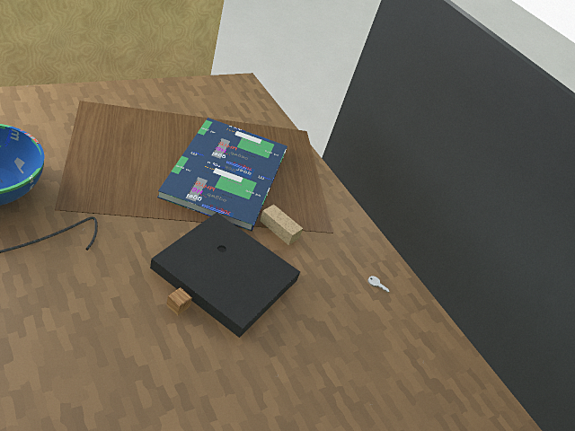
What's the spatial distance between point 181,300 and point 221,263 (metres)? Around 0.087 metres.
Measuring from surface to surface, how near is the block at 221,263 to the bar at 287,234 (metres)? Around 0.050 metres.
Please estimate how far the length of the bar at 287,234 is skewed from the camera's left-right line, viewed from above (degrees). Around 42°.
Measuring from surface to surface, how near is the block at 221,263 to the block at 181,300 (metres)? Around 0.007 metres.
